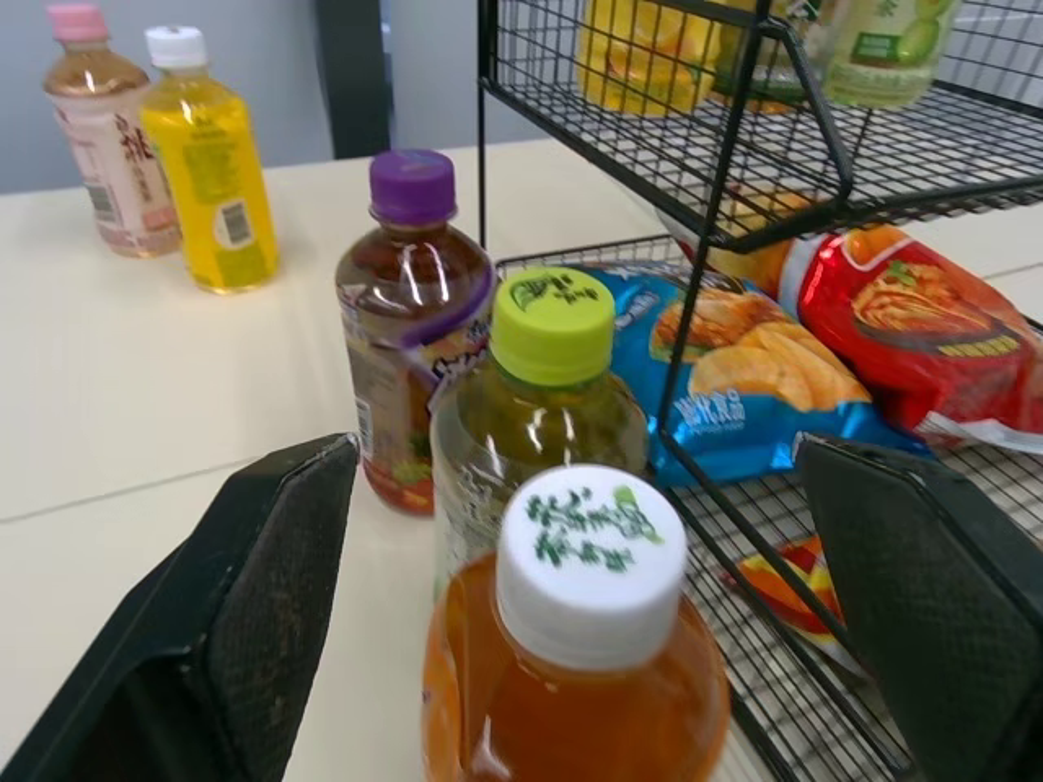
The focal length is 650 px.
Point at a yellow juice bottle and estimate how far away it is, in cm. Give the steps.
Position in the image: (193, 118)
Edges: (165, 169), (252, 142)
Apparent size = sqrt((252 - 165)^2 + (169 - 142)^2) = 91 px
True size ≈ 5.3 cm
Depth = focal length * true size / apparent size = 650 * 5.3 / 91 = 37.9 cm
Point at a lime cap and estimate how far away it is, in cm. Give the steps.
Position in the image: (551, 313)
Edges: (492, 326), (613, 326)
Apparent size = 613 - 492 = 121 px
True size ≈ 2.9 cm
Depth = focal length * true size / apparent size = 650 * 2.9 / 121 = 15.6 cm
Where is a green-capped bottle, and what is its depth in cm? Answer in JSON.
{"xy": [545, 406], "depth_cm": 16.2}
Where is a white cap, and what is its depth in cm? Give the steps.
Position in the image: (592, 557)
Edges: (578, 668), (603, 467)
Apparent size = sqrt((603 - 578)^2 + (668 - 467)^2) = 203 px
True size ≈ 2.9 cm
Depth = focal length * true size / apparent size = 650 * 2.9 / 203 = 9.3 cm
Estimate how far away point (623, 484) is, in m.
0.10
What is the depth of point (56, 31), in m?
0.39
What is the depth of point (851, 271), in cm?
31.3
